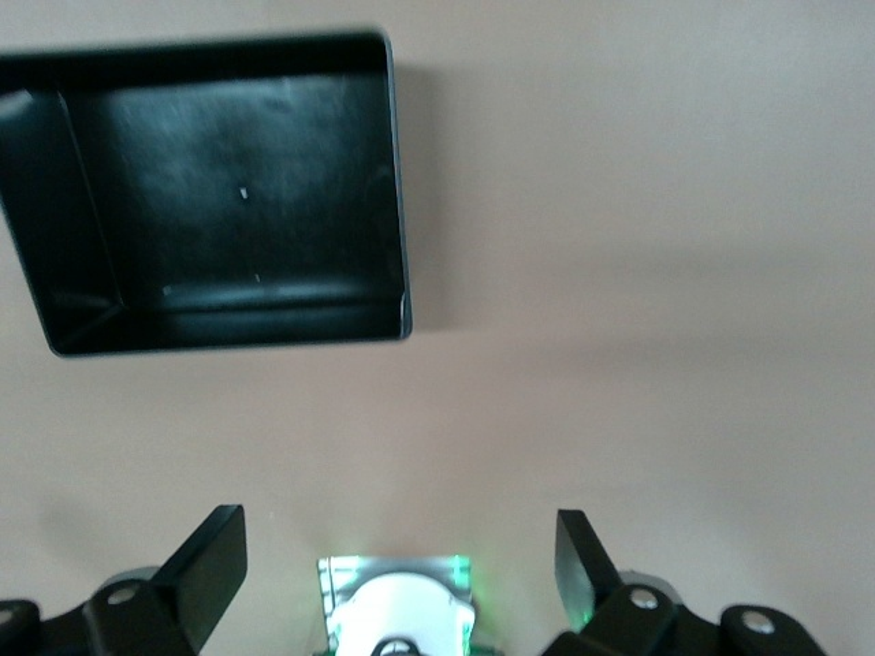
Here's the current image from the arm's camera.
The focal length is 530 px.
The move that takes the tool tip to the black box at (234,192), in its own frame, is 7.3 in to the left, 6.0 in up and 14.6 in forward.
